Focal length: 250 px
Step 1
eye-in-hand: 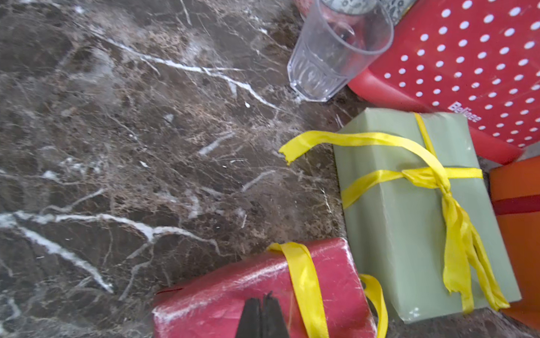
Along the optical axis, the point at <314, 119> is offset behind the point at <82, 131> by 8.8 centimeters.
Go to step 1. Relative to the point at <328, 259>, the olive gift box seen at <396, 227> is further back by 4.4 centimeters.
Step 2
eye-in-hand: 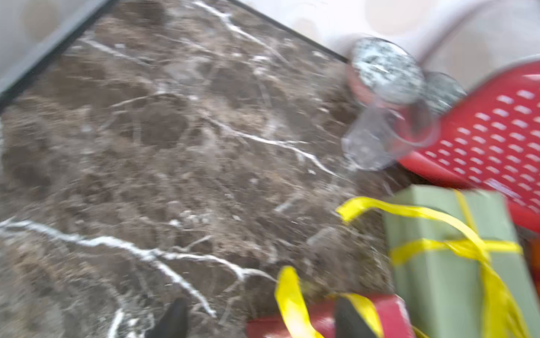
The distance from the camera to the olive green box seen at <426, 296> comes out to 26.1 centimeters.
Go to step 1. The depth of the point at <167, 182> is 22.2 centimeters.
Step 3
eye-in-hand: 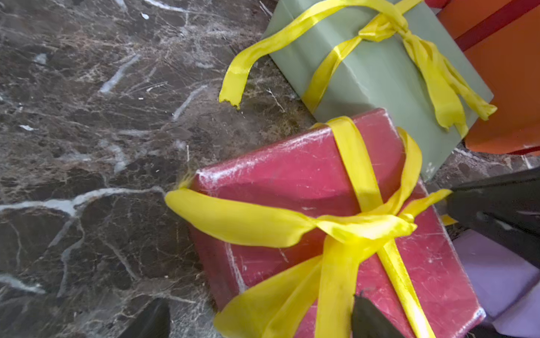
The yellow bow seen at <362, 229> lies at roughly 11.1 centimeters from the camera.
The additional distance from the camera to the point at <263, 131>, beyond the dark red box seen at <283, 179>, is 9.3 centimeters.
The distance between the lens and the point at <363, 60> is 18.8 centimeters.
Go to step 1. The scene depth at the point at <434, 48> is 25.7 centimeters.
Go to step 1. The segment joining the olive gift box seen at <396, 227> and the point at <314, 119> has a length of 14.2 centimeters.
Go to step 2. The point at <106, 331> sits 22.3 centimeters from the camera.
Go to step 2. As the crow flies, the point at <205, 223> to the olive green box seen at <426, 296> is 24.3 centimeters.
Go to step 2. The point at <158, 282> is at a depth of 24.9 centimeters.
